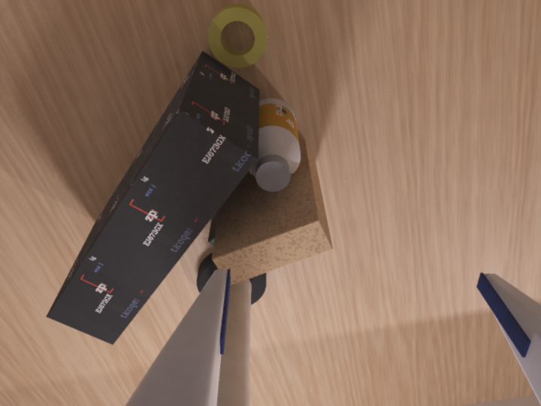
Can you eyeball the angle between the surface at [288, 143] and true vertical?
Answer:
29 deg
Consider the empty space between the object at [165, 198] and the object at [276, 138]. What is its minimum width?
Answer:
0.4cm
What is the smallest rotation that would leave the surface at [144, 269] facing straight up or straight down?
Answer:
0 deg
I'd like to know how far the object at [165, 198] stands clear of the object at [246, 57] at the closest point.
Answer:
0.6cm
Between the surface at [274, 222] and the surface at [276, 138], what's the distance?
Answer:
7.5cm
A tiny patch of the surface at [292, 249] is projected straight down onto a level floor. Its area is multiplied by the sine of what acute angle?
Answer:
90 deg
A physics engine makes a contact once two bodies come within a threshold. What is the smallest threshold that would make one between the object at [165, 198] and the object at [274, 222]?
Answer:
2.2cm
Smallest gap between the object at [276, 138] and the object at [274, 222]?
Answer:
0.6cm
